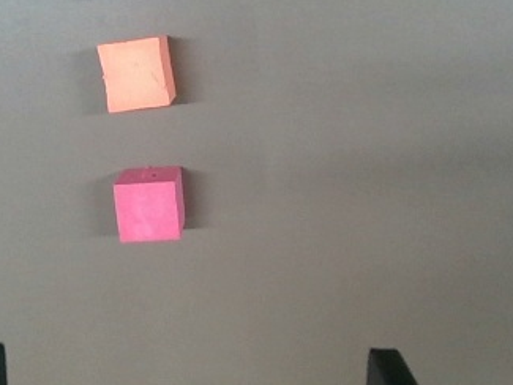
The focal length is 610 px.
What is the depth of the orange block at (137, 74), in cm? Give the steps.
Real size ~ 6.3 cm
Endpoints: (132, 40), (142, 108)
Apparent size = sqrt((142 - 132)**2 + (108 - 40)**2) = 69 px
Depth = focal length * real size / apparent size = 610 * 6.3 / 69 = 55.7 cm
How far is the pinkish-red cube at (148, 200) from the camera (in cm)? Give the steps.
Real size ~ 7.3 cm
Endpoints: (147, 167), (151, 240)
Apparent size = sqrt((151 - 147)**2 + (240 - 167)**2) = 73 px
Depth = focal length * real size / apparent size = 610 * 7.3 / 73 = 61.0 cm
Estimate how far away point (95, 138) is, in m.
0.637
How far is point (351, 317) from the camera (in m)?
0.675
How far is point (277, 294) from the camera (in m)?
0.671
